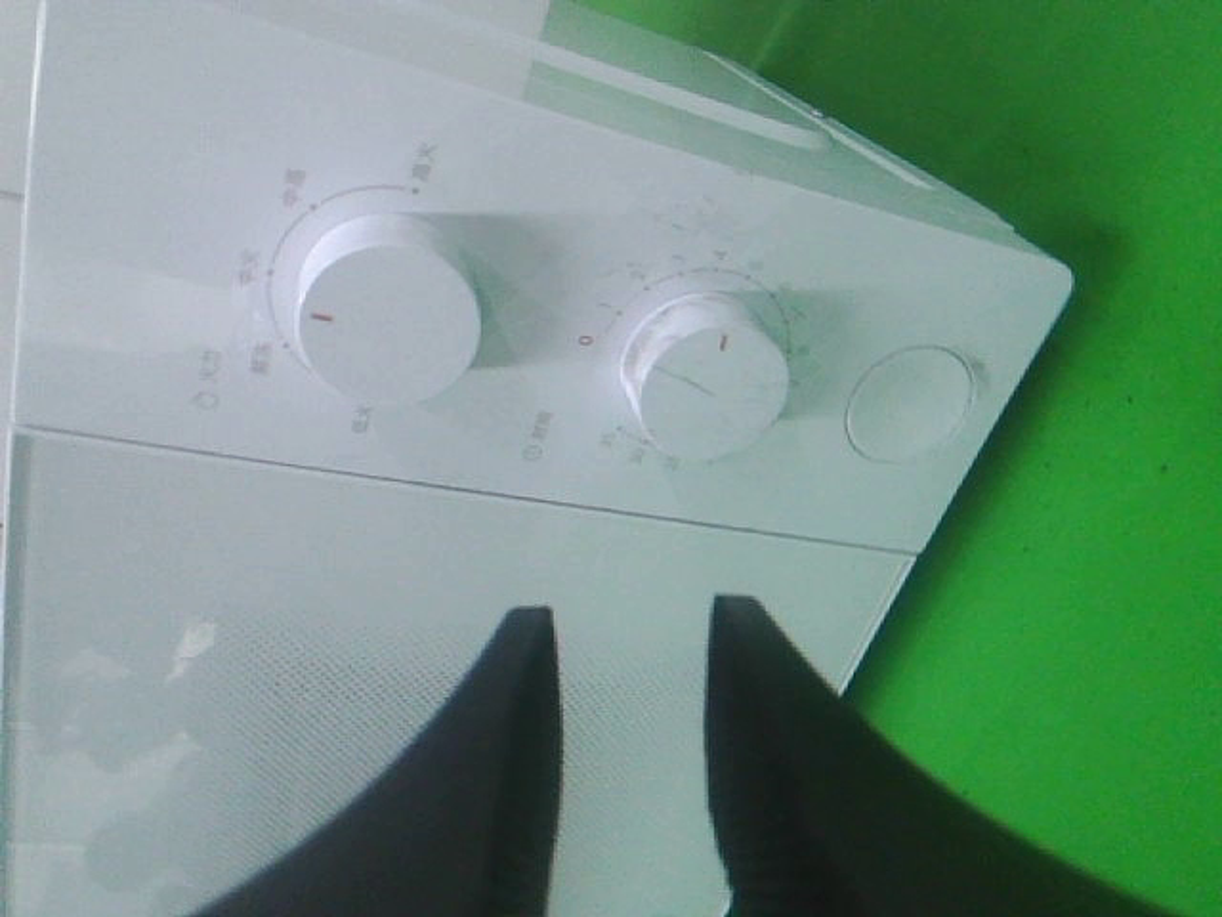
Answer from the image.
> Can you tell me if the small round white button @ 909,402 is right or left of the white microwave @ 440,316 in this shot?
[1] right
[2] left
[1]
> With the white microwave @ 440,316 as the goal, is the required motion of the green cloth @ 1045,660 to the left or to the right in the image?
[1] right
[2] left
[2]
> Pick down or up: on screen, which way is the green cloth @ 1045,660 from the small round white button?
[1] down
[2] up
[1]
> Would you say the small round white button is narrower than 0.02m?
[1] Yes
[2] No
[2]
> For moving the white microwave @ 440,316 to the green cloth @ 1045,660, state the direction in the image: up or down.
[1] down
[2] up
[1]
